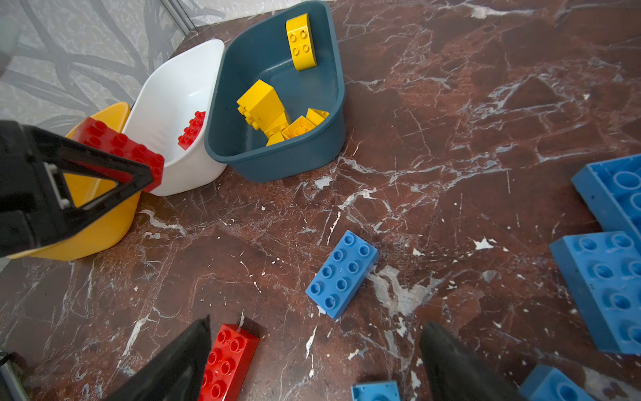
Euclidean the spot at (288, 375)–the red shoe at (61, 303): Red shoe not visible
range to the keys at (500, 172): Not found
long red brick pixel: (229, 361)
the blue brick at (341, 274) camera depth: 0.191 metres
